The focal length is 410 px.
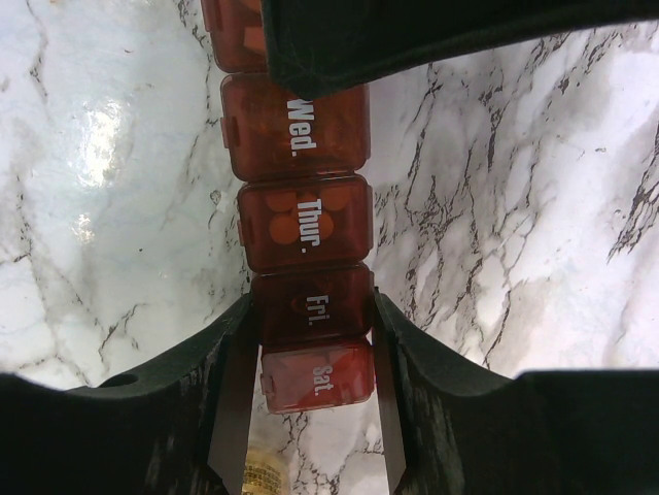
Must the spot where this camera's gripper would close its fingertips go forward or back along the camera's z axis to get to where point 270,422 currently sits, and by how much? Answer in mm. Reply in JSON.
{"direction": "forward", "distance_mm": 28}

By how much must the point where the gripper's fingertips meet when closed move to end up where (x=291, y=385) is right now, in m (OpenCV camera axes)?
(-0.008, 0.027, -0.010)

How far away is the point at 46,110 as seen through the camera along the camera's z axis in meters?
0.119

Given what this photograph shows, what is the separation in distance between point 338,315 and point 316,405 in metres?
0.036

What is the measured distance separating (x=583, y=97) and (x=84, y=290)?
190 millimetres

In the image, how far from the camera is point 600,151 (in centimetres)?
15.2

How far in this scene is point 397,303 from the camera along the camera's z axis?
164 millimetres

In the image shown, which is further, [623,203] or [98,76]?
[623,203]

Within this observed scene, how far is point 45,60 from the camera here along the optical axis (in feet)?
0.375

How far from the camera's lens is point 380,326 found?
0.384 ft

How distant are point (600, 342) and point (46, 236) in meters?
0.234

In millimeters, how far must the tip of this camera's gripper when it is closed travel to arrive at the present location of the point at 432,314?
52

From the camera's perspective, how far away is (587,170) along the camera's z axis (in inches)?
6.07

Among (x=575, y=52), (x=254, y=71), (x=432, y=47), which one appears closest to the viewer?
(x=432, y=47)

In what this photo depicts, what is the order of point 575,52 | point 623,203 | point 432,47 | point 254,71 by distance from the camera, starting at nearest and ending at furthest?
1. point 432,47
2. point 254,71
3. point 575,52
4. point 623,203

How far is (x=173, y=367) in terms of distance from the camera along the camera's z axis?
0.082 m

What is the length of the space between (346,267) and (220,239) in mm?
46

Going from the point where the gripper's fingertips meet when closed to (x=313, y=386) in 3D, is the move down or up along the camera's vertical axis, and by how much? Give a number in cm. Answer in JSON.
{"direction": "down", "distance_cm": 2.8}

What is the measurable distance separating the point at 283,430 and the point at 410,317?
0.077m

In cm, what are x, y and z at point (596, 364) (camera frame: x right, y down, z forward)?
(12.9, 5.6, 19.5)

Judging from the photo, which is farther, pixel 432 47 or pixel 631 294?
pixel 631 294

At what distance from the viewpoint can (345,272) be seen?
5.11 inches

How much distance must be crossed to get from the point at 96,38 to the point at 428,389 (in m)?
0.127

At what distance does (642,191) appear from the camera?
0.161 meters

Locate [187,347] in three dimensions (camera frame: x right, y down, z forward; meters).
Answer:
(-0.034, 0.023, 0.094)

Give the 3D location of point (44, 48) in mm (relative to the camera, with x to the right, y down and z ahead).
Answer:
(-82, -57, 113)

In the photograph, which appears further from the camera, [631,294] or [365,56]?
[631,294]
